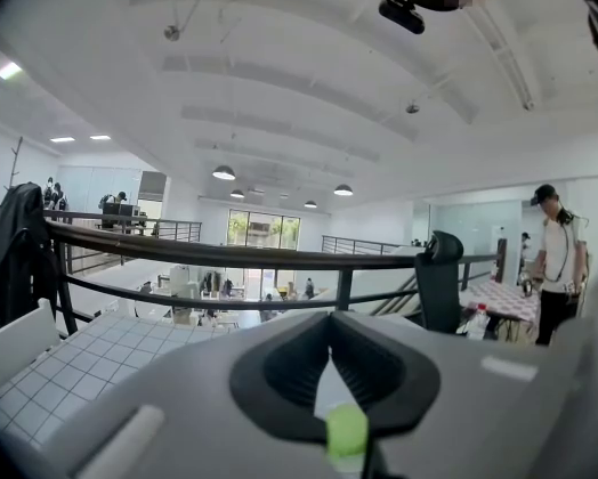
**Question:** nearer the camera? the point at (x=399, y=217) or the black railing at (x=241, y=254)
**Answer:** The black railing at (x=241, y=254).

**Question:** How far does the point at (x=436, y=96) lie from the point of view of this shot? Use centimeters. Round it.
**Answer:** 170 cm.

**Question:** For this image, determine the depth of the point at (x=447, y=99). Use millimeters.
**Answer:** 1611 mm.

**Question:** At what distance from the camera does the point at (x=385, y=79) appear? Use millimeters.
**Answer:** 1859 mm.

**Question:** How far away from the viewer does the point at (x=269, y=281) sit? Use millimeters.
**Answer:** 6050 mm.

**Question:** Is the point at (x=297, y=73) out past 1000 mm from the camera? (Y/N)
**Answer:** Y.

